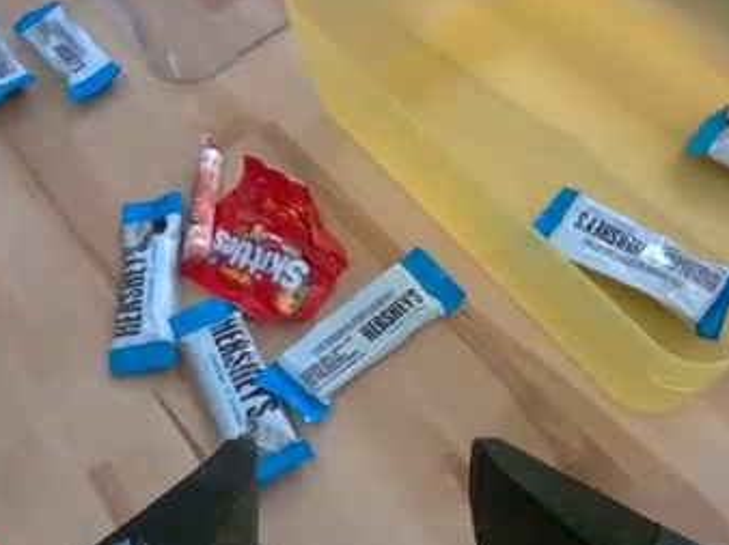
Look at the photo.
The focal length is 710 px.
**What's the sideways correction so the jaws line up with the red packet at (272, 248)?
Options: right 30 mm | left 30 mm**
left 30 mm

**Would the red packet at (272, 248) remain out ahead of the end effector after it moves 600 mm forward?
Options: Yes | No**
No

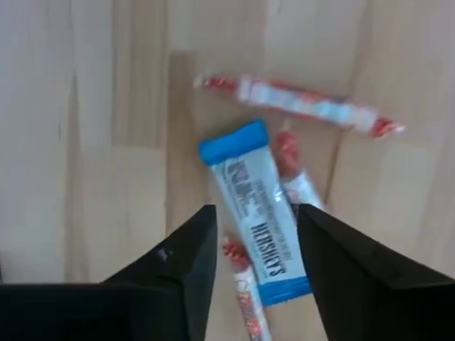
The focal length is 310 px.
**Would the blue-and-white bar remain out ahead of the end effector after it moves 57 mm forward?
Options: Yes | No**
No

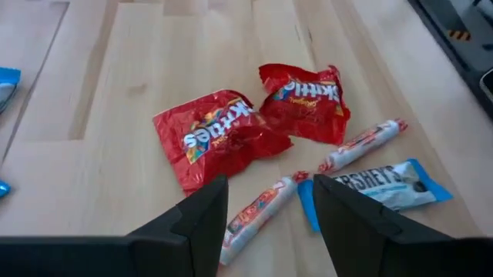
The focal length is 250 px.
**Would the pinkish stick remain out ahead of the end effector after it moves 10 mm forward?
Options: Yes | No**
Yes

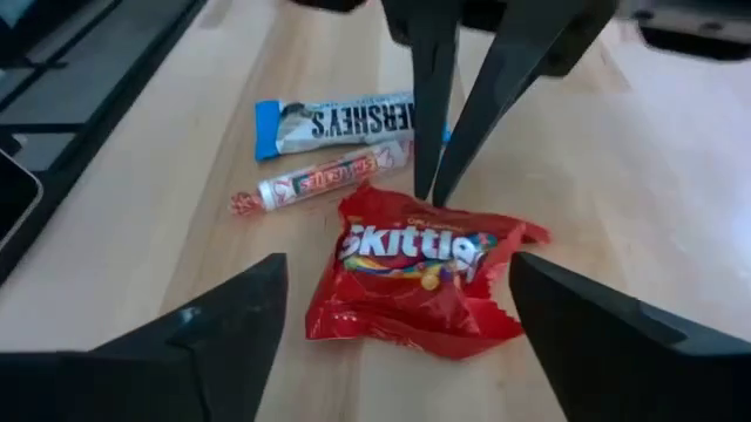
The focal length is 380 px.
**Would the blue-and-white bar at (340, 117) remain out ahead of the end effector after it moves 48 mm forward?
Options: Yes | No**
Yes

